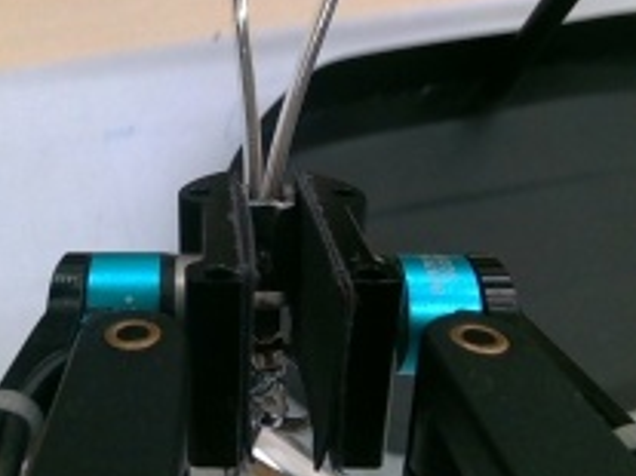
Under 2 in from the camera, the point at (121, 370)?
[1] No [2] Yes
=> [1] No
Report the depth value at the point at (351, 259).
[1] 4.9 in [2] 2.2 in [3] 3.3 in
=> [3] 3.3 in
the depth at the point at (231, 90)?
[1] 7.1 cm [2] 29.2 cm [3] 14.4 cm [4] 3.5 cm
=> [2] 29.2 cm
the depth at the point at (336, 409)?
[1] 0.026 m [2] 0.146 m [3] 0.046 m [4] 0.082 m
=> [4] 0.082 m
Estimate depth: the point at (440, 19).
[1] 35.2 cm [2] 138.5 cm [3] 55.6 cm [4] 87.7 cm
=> [1] 35.2 cm
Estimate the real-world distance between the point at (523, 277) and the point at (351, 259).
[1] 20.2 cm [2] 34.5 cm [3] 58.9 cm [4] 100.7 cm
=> [1] 20.2 cm
